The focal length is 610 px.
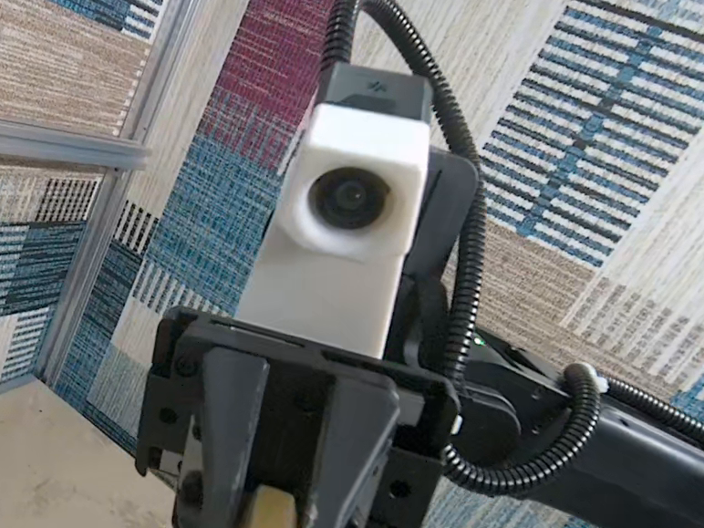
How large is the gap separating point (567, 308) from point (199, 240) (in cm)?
44.8

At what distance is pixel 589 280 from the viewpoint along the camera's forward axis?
0.782m

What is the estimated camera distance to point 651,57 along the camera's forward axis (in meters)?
0.755

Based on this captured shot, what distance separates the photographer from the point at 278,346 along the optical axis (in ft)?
0.669

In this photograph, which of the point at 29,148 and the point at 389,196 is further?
the point at 29,148

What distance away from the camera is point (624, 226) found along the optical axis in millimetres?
773

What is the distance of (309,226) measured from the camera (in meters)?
0.177

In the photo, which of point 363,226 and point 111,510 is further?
point 111,510

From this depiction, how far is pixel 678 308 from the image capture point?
30.44 inches

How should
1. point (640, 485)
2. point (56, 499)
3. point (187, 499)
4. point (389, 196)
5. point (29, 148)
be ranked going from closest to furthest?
point (389, 196), point (187, 499), point (640, 485), point (29, 148), point (56, 499)

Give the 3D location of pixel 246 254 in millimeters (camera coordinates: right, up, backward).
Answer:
(-147, 13, -853)

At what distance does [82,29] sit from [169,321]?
0.598 m

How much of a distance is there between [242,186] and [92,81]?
0.236 metres

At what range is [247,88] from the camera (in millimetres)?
835

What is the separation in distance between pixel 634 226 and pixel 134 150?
563 mm

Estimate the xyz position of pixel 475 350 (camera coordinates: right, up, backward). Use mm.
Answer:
(52, -39, -322)

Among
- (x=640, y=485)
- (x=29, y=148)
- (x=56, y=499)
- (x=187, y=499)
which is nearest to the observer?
(x=187, y=499)

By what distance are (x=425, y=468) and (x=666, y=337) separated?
24.63 inches

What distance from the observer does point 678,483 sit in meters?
0.361

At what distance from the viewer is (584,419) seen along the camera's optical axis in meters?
0.328

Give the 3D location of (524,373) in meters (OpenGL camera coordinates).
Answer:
(0.071, -0.048, -0.319)

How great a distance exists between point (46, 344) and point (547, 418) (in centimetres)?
80.9

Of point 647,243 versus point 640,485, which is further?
point 647,243
